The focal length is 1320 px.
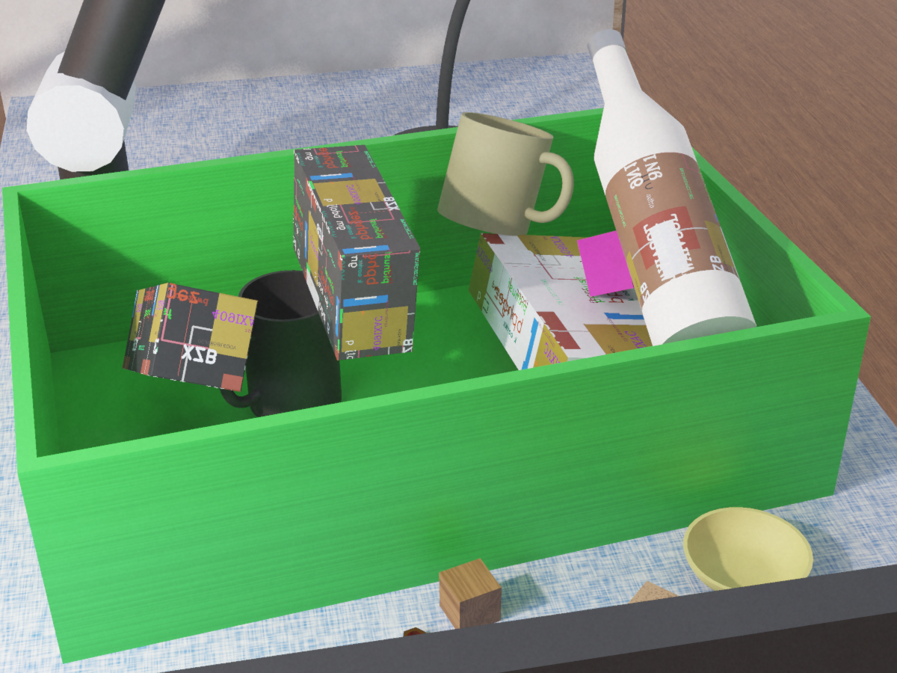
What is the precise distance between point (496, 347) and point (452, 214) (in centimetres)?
13.9

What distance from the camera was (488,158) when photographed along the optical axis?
1.139 metres

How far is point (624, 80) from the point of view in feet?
3.533

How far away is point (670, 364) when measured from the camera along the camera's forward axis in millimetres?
926

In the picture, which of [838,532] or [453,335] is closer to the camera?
[838,532]

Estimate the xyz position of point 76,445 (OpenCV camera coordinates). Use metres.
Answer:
(-0.312, 0.091, 1.104)

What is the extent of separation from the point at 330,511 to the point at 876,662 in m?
0.526

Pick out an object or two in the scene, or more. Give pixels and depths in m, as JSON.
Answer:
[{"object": "bowl", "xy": [745, 549], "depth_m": 0.996}, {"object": "mug", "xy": [500, 176], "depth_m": 1.142}]

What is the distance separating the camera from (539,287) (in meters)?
1.086

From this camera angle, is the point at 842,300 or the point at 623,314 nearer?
the point at 842,300

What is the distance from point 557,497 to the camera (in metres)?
0.964

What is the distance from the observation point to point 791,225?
10.013 ft

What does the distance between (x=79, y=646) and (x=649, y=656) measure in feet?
1.970

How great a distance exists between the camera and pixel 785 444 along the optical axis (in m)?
1.005

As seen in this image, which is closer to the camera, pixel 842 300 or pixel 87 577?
pixel 87 577

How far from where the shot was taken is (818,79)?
376.2 centimetres

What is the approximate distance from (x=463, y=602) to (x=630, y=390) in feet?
0.618

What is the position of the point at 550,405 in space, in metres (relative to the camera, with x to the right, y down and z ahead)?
(0.071, 0.048, 0.914)
